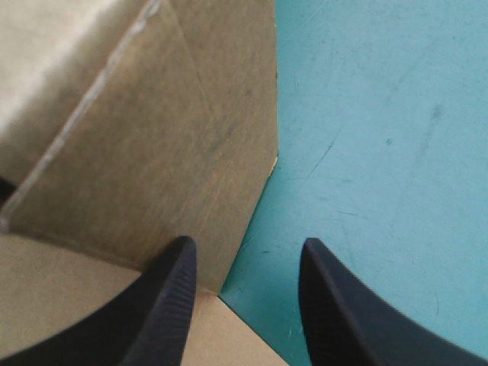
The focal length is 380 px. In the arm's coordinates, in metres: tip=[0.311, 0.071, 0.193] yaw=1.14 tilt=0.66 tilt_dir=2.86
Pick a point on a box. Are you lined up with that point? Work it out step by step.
Box: at (153, 137)
Going straight down, the gripper lands at: (265, 271)
Offset right in the image ≈ -0.017 m
Offset up in the image ≈ 0.024 m
Image right, in the arm's axes = (cos(yaw), sin(yaw)) = (cos(1.14), sin(1.14)) = (0.418, 0.909)
Image up, in the arm's axes = (-sin(yaw), cos(yaw)) = (-0.909, 0.418)
Move = offset right × image right + offset up × image up = -0.017 × (0.418, 0.909) + 0.024 × (-0.909, 0.418) = (-0.029, -0.005) m
Goal = tip + move = (0.311, 0.071) + (-0.029, -0.005) = (0.282, 0.066) m
Distance to move = √((-0.029)² + (-0.005)²) = 0.029 m
Lined up (within 0.02 m)? 0.029 ≥ 0.02, so no
